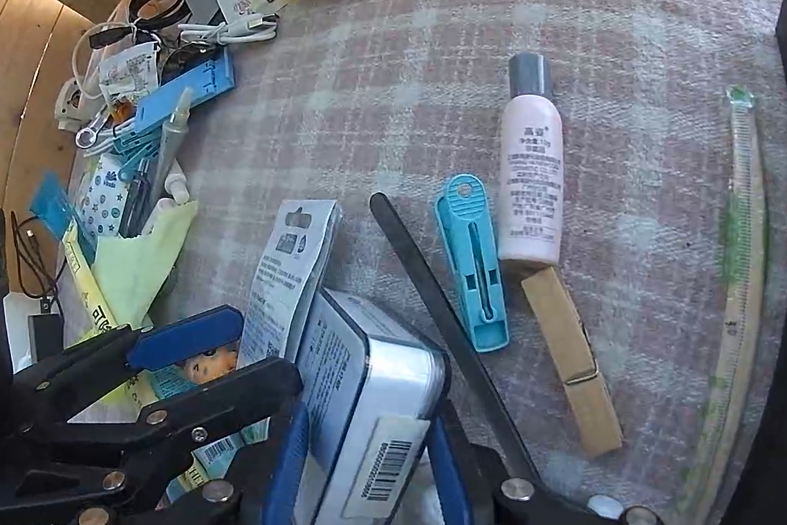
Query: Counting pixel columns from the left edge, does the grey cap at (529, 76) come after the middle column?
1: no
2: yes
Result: 2: yes
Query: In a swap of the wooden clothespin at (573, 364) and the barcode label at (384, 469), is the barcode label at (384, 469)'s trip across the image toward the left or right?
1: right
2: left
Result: 1: right
